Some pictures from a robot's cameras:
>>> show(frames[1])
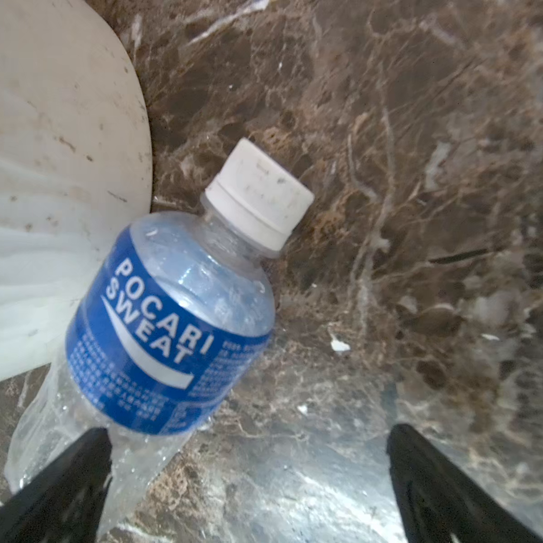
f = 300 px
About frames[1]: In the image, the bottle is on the left.
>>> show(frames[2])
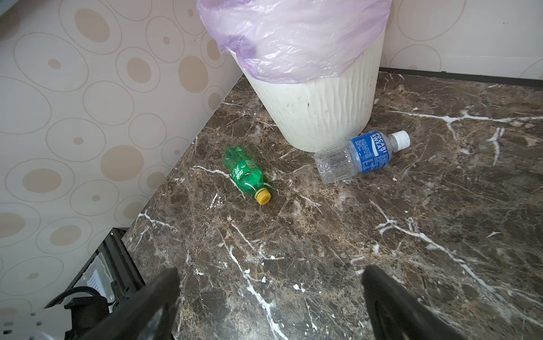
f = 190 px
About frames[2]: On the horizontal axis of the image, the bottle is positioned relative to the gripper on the right.
